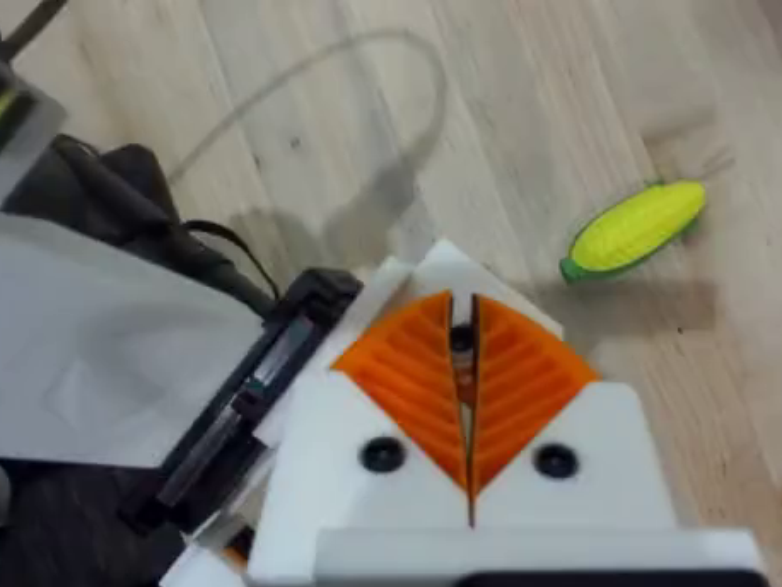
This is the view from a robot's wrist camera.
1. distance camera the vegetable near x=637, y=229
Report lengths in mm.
Its depth is about 348 mm.
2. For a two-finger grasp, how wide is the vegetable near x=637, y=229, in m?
Looks like 0.034 m.
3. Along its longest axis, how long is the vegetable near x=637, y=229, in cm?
Maybe 9.5 cm.
